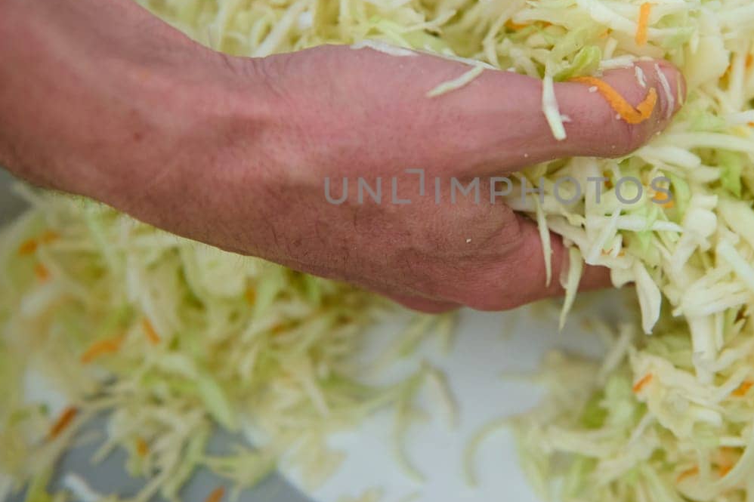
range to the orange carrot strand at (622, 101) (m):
0.280
